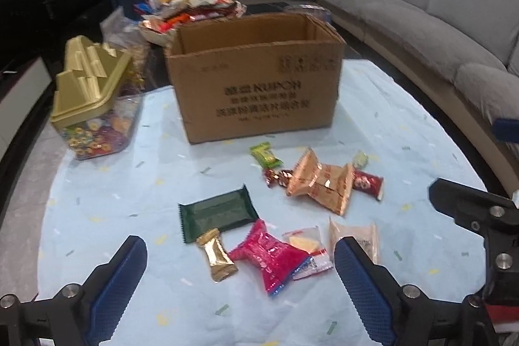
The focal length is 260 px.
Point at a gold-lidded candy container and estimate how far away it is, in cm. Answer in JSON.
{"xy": [94, 118], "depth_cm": 33.8}
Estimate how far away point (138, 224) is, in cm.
30.5
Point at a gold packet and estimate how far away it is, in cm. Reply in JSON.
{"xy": [221, 264], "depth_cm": 25.5}
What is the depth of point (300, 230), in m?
0.280
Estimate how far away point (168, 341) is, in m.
0.209
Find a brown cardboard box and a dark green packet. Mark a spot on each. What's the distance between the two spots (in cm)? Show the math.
Brown cardboard box: at (262, 73), depth: about 30.8 cm
Dark green packet: at (232, 209), depth: about 30.0 cm
Difference across the image: about 17.4 cm
Depth difference = 30.8 - 30.0 = 0.8 cm
Distance = sqrt(difference across the image^2 + depth difference^2) = sqrt(17.4^2 + 0.8^2) = 17.4 cm
